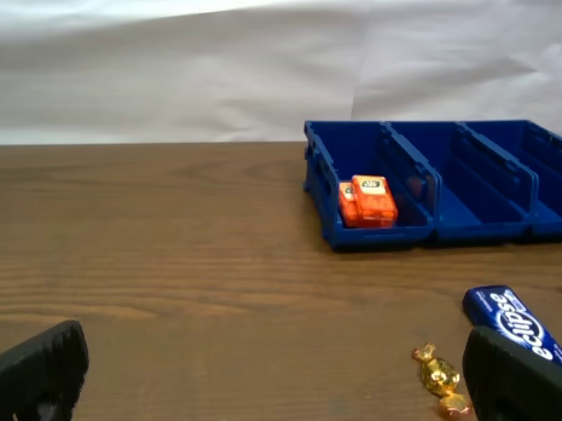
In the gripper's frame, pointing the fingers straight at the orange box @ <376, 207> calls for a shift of 89 millimeters to the right and 100 millimeters down.
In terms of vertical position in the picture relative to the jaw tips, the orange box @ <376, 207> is further up.
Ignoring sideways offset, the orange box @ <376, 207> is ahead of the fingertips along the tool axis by 277 millimeters.
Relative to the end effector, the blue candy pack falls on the right.
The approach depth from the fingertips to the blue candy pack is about 175 millimeters.
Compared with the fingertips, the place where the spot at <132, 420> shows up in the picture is lower.
